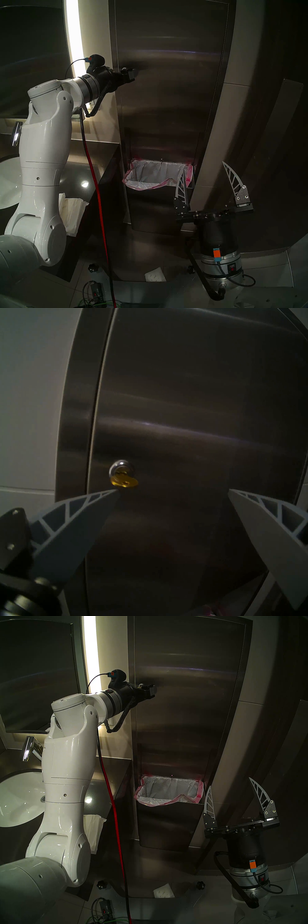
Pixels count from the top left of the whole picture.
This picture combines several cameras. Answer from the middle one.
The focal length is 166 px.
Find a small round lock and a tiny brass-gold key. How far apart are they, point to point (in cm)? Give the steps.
Small round lock: pixel (122, 467), depth ≈ 14.5 cm
Tiny brass-gold key: pixel (124, 481), depth ≈ 13.9 cm
Difference across the image ≈ 1.2 cm
Depth difference = 14.5 - 13.9 = 0.6 cm
Total distance = √(difference across the image² + depth difference²) = √(1.2² + 0.6²) = 1.3 cm
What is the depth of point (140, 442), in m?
0.152
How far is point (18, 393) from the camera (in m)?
0.107
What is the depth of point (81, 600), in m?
0.154
